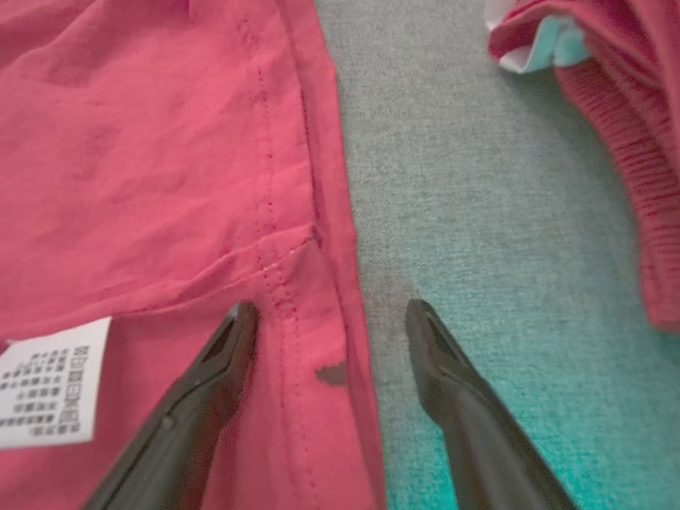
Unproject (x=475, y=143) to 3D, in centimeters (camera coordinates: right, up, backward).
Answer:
(4.4, 3.6, -12.3)

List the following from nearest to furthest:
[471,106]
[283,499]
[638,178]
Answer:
1. [283,499]
2. [638,178]
3. [471,106]

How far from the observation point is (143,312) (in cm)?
9.5

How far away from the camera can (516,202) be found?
4.44 inches

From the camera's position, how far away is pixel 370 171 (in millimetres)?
120

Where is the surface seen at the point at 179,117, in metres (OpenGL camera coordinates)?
(-0.055, 0.047, -0.125)

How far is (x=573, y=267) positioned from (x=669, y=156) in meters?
0.034

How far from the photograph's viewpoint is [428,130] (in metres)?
0.126

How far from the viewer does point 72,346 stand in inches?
3.35

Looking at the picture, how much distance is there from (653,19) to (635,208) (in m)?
0.047

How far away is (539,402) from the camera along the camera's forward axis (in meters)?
0.091

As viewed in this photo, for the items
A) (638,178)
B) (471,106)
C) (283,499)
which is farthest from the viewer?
(471,106)

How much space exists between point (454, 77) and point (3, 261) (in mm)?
159

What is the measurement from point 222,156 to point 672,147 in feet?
0.375

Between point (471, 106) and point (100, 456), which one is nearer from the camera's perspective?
point (100, 456)

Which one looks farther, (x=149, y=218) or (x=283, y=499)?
(x=149, y=218)

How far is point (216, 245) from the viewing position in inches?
4.04

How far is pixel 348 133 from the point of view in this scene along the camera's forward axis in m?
0.127

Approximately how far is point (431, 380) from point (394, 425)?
2.1 centimetres

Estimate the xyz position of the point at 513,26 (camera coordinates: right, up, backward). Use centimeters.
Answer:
(5.6, 7.3, -11.9)

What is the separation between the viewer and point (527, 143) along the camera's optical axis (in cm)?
12.2

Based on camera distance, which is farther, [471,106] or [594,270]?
[471,106]

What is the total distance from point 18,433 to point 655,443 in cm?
13.9
